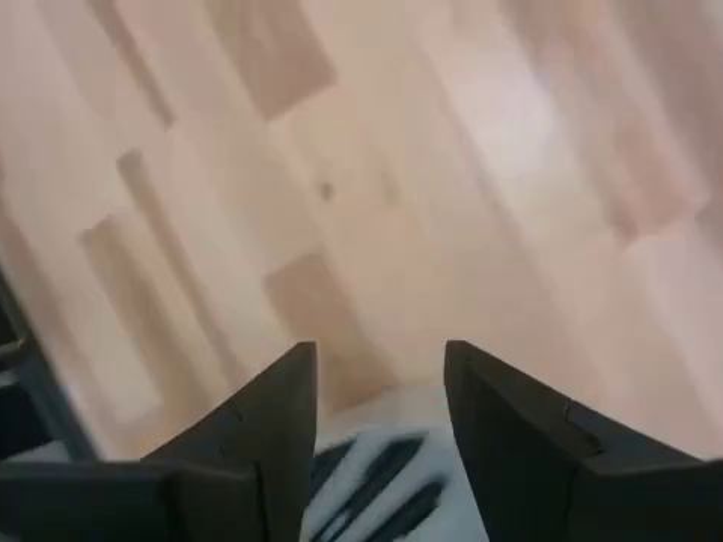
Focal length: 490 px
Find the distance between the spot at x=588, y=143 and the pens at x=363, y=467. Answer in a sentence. The spot at x=588, y=143 and the pens at x=363, y=467 are 20.8 centimeters apart.
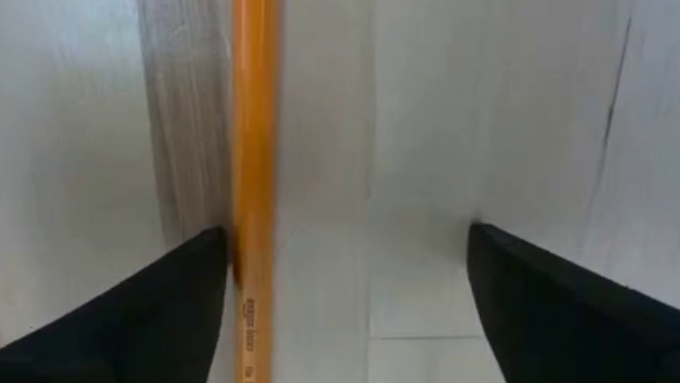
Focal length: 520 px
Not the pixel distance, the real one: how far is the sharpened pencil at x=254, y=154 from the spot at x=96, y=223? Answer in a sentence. The 3D distance between the sharpened pencil at x=254, y=154 and the spot at x=96, y=223 comes to 3.7 centimeters.
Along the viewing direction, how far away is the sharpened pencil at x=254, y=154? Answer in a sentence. Measured from the camera, the sharpened pencil at x=254, y=154 is 9.8 centimeters away.
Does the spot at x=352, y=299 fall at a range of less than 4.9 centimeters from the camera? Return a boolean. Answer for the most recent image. False
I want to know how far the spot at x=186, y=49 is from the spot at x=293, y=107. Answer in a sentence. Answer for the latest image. The distance from the spot at x=186, y=49 to the spot at x=293, y=107 is 2.2 centimeters.
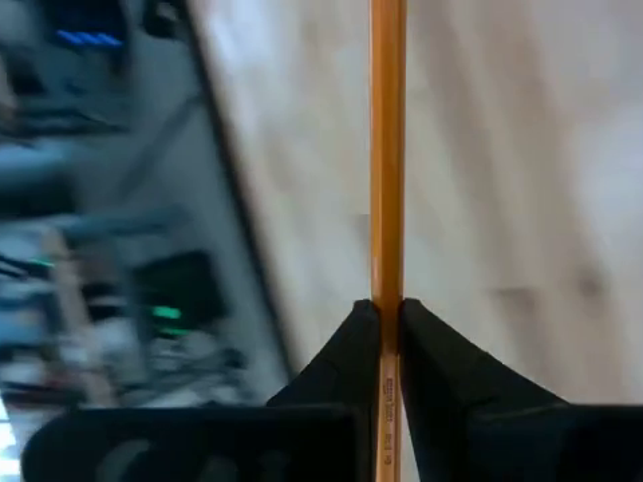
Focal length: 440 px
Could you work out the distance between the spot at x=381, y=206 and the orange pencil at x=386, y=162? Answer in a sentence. Measured in 3D, the distance from the spot at x=381, y=206 to the orange pencil at x=386, y=162 is 1.0 centimeters.
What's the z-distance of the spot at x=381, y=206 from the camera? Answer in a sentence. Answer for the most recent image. The picture puts the spot at x=381, y=206 at a depth of 9.7 centimeters.
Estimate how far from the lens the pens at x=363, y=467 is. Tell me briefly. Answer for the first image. The pens at x=363, y=467 sit 27.1 centimeters from the camera.
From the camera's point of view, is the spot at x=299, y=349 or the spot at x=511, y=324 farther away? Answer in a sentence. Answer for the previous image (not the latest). In terms of distance to the camera, between the spot at x=511, y=324 and the spot at x=299, y=349 the larger belongs to the spot at x=299, y=349.
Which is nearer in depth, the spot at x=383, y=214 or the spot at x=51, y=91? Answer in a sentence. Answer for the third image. Measured from the camera, the closer of the spot at x=383, y=214 and the spot at x=51, y=91 is the spot at x=383, y=214.
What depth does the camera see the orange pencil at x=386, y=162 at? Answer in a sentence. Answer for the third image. The camera depth at the orange pencil at x=386, y=162 is 9.4 centimeters.
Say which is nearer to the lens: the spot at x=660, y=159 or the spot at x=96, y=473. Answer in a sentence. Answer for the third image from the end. The nearer to the camera, of the spot at x=660, y=159 and the spot at x=96, y=473, is the spot at x=96, y=473.
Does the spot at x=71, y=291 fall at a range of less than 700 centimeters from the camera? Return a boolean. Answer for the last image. True
